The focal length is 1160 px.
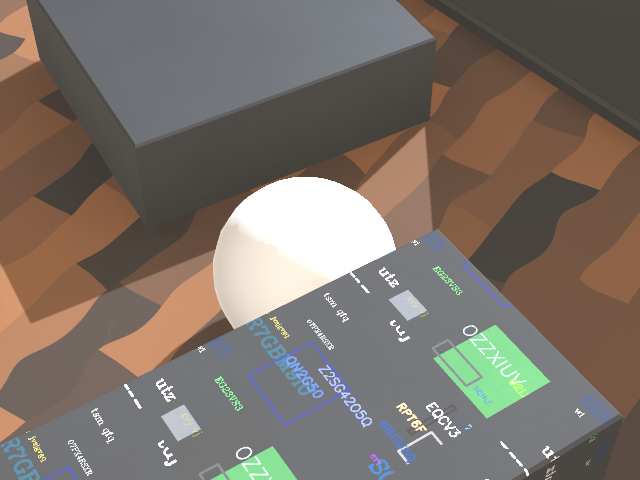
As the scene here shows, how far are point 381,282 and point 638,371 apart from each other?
0.136 meters

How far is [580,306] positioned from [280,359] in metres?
0.164

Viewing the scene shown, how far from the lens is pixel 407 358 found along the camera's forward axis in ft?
0.822

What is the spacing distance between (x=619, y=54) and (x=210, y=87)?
16.9 cm

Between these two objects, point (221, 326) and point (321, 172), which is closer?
point (221, 326)

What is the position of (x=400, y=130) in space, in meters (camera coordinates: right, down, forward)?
(0.031, -0.042, 0.442)

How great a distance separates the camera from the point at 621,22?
0.476 meters

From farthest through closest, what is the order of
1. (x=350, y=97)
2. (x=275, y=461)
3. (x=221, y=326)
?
1. (x=350, y=97)
2. (x=221, y=326)
3. (x=275, y=461)

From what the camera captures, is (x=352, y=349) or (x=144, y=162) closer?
(x=352, y=349)

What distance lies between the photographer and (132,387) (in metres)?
0.246

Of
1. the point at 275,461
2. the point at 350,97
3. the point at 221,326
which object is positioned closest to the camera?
the point at 275,461

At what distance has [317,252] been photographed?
330mm

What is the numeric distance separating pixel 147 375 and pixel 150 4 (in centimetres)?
22.0

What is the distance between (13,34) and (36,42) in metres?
0.025

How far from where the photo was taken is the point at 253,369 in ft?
0.816

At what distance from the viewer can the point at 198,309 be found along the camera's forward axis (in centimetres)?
38.4

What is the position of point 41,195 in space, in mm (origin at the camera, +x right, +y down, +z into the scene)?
(-101, -16, 421)

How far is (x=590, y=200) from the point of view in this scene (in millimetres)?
418

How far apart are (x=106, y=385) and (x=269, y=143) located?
104 millimetres

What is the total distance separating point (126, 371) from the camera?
36.7 centimetres

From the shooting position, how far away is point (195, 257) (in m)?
0.400

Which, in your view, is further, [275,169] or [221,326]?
[275,169]

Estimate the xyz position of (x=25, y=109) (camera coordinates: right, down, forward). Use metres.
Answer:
(-0.115, -0.051, 0.453)
